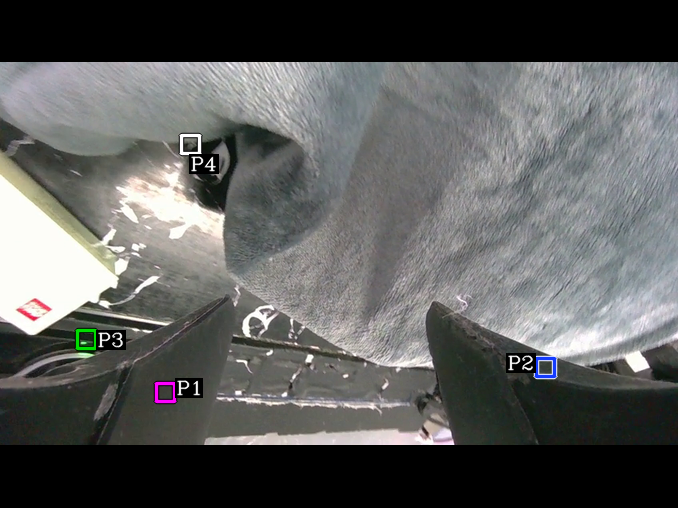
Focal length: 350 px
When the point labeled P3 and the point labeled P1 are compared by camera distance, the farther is the point labeled P3.
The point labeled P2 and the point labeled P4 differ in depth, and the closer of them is the point labeled P2.
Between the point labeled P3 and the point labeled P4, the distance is 0.159 metres.
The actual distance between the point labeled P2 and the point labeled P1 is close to 0.090 metres.
